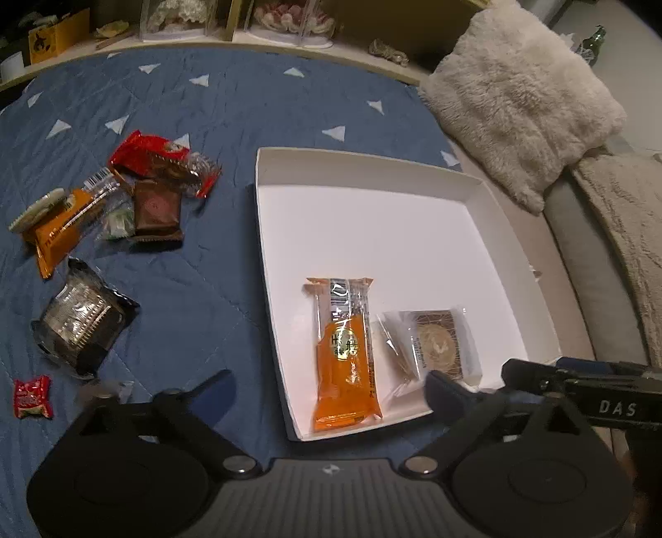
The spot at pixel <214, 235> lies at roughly 27.7 cm from the camera.
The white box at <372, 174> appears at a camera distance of 34.4 cm.
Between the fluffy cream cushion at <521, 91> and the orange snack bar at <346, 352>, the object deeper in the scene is the fluffy cream cushion.
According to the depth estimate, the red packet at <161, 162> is 25.7 cm from the camera.
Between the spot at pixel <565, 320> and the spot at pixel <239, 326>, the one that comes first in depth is the spot at pixel <239, 326>.
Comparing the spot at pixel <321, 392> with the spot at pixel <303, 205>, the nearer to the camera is the spot at pixel <321, 392>.
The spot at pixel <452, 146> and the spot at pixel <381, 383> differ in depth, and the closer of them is the spot at pixel <381, 383>.
